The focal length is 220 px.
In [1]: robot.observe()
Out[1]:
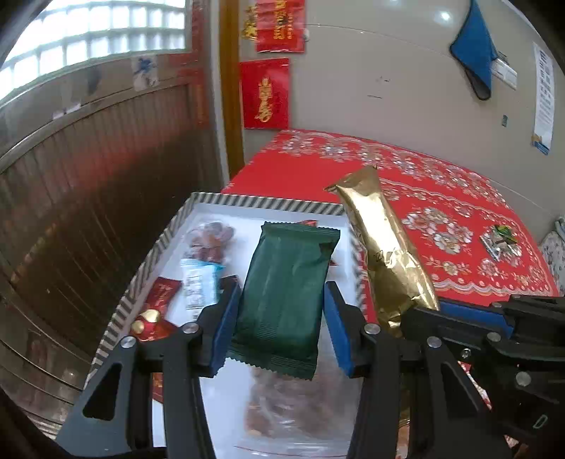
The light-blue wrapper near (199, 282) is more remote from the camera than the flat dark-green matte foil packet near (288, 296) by 7.4 centimetres.
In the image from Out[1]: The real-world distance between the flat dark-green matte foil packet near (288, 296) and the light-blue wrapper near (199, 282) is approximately 11.0 centimetres.
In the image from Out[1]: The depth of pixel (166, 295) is 20.3 centimetres.
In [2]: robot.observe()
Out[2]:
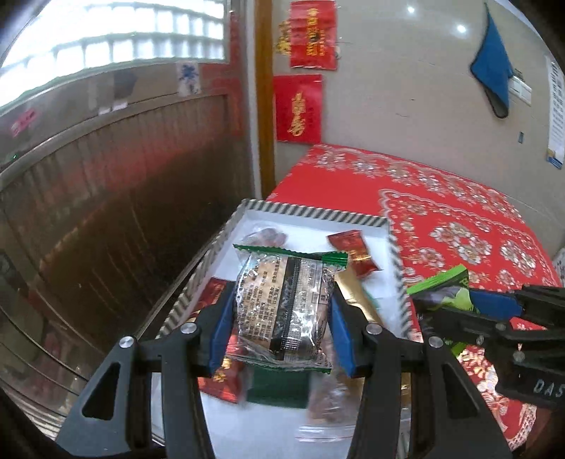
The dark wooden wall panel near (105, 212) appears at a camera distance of 28.2 centimetres.
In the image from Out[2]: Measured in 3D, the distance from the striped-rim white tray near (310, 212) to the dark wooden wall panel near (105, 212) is 34.4 centimetres.
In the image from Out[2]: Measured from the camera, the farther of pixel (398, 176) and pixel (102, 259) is pixel (398, 176).
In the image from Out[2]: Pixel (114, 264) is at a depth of 31.4 centimetres.
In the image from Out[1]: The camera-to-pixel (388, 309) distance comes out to 10.0 centimetres.
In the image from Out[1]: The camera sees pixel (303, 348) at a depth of 9.9 centimetres.
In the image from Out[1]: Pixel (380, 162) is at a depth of 50.0 centimetres.
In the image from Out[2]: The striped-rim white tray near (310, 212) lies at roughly 31.6 centimetres from the camera.
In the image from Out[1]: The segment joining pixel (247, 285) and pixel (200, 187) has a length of 61.4 centimetres.
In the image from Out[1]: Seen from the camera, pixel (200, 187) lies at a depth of 65.8 centimetres.
